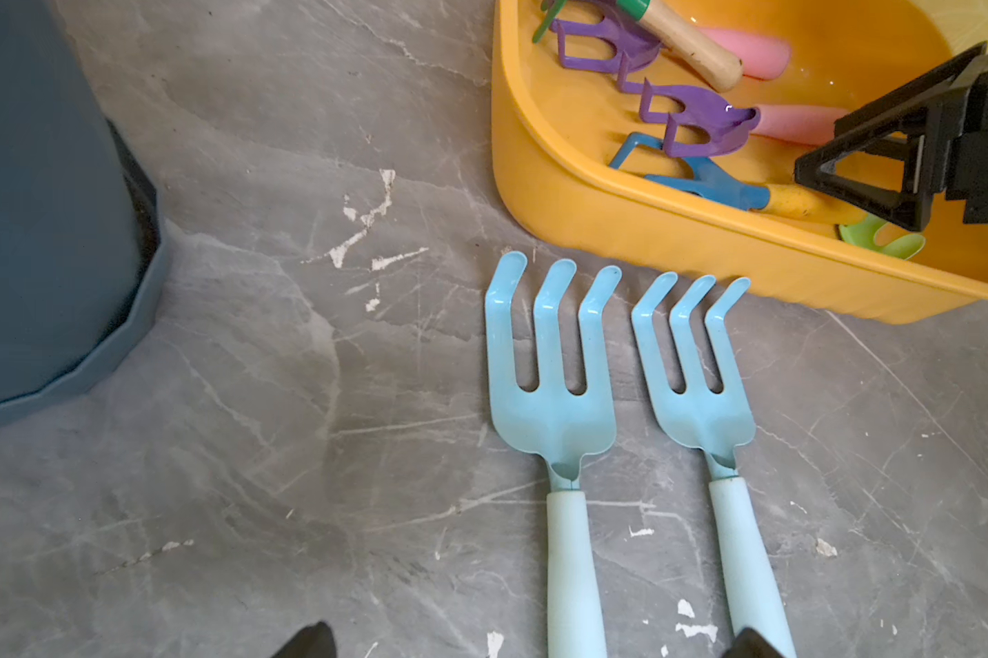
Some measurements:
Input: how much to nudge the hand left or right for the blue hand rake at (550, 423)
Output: Just about 14 mm right.
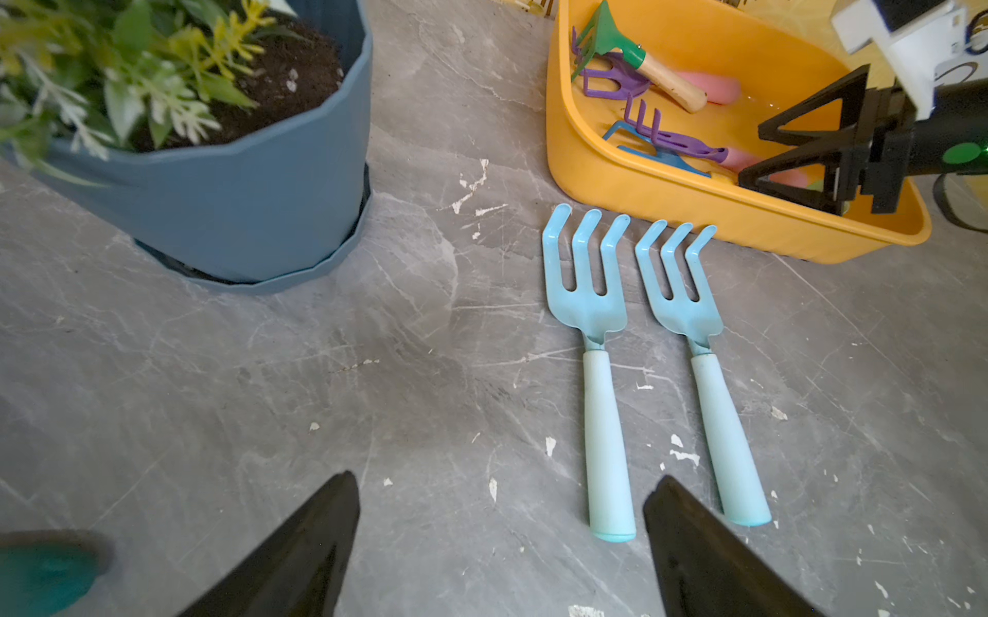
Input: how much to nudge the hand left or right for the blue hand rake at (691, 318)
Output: Just about 157 mm right.
